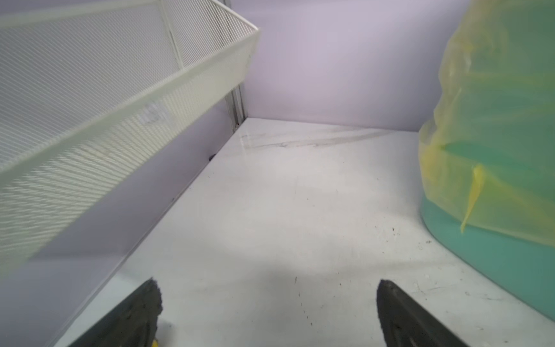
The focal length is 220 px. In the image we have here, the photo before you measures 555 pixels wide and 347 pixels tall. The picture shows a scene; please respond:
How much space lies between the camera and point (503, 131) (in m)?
0.138

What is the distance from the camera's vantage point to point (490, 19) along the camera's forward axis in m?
0.127

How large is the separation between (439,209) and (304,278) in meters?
0.151

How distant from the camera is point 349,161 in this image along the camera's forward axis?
0.360 m

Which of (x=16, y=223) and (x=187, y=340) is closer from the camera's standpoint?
(x=16, y=223)

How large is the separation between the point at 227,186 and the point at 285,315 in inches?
7.69

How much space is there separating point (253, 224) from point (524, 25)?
0.268 meters

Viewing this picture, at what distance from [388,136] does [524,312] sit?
0.272m

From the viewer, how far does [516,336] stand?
0.180m

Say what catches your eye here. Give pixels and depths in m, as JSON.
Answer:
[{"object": "green-lined bin", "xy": [517, 114], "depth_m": 0.129}]

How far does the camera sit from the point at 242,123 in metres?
0.540

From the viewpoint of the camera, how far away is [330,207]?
11.52 inches

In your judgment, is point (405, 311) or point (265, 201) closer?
point (405, 311)

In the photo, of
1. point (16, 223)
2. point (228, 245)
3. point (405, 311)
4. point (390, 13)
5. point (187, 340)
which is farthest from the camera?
point (390, 13)

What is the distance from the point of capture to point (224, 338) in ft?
0.645

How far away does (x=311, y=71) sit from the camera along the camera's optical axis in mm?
433

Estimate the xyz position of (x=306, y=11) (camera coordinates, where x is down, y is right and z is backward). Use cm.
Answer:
(-26.4, 5.0, -37.5)

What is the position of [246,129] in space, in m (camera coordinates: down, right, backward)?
(-0.090, -0.069, -0.475)
